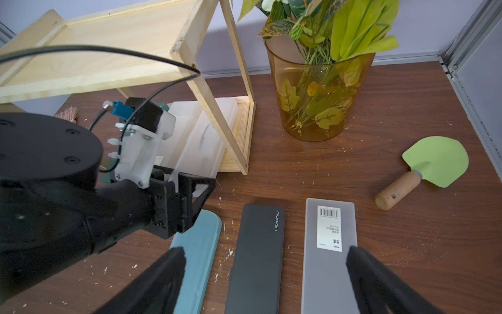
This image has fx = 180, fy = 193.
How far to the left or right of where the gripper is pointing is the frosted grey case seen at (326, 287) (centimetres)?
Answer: right by 8.8 centimetres
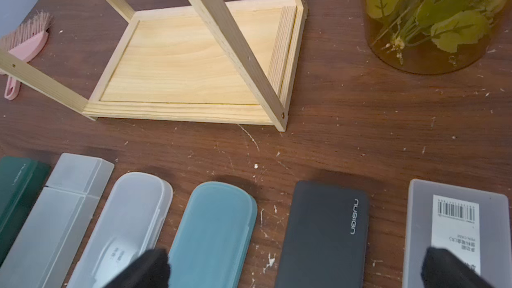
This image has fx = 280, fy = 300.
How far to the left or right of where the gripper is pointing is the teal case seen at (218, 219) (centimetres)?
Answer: left by 6.6 centimetres
